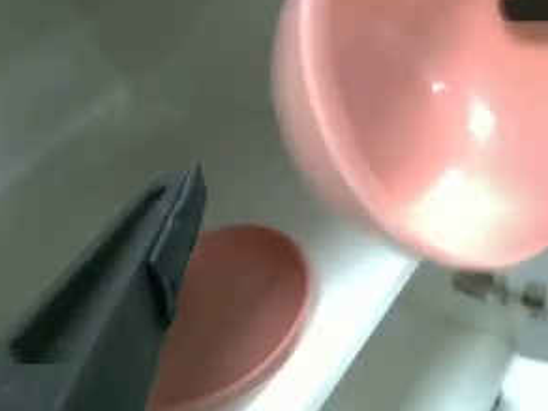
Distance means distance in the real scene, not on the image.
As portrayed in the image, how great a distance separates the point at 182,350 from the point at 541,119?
11.43 inches

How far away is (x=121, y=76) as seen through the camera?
80.2 cm

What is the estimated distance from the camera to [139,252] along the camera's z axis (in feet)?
0.341

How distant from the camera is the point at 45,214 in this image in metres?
0.676

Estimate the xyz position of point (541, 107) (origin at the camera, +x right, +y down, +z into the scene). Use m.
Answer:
(0.136, -0.050, 0.293)

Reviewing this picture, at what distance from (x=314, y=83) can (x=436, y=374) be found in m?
0.550

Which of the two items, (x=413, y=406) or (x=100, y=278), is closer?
(x=100, y=278)

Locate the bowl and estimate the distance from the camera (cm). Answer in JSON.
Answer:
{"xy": [438, 68], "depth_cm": 30.2}

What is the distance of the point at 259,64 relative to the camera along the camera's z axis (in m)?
0.632

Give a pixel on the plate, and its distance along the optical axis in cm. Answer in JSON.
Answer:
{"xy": [241, 312], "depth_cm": 45.4}

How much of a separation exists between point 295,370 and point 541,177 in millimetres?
216

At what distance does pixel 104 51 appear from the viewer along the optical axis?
78.9cm

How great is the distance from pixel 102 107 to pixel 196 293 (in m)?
0.409

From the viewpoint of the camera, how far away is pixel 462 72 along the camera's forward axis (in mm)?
303

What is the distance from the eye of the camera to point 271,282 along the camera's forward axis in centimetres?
46.5

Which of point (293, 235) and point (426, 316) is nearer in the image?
point (293, 235)

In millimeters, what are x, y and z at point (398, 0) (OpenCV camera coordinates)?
(59, -97, 285)

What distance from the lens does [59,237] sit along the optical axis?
64.3 cm

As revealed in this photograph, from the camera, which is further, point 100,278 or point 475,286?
point 475,286
